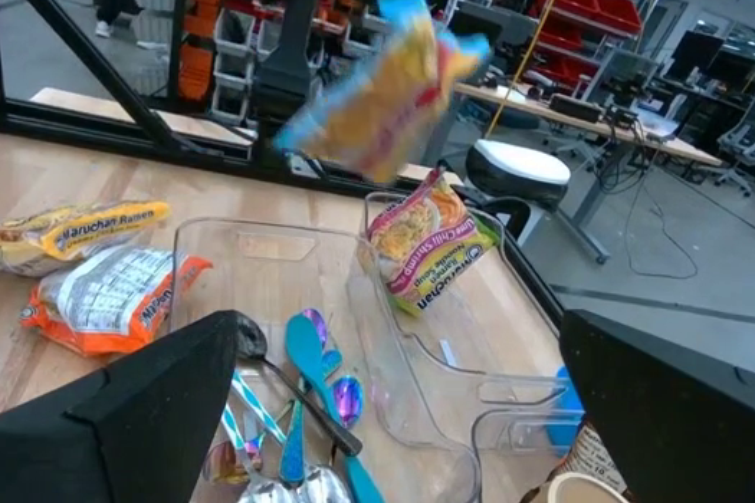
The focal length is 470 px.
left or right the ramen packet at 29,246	left
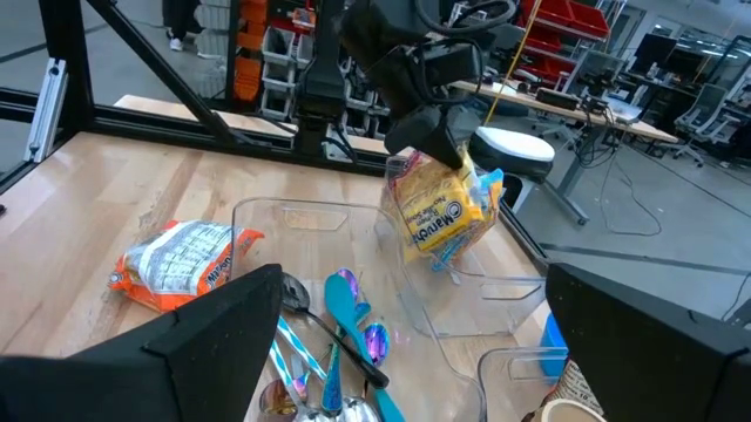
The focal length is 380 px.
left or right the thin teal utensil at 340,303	left
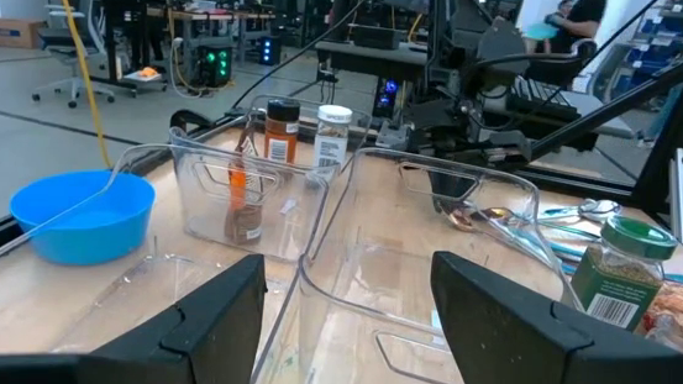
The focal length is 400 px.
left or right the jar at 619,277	right
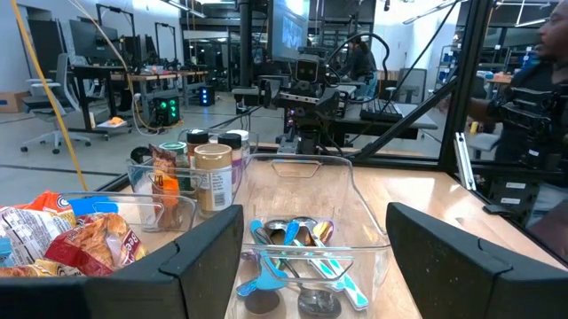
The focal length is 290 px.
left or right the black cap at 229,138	left
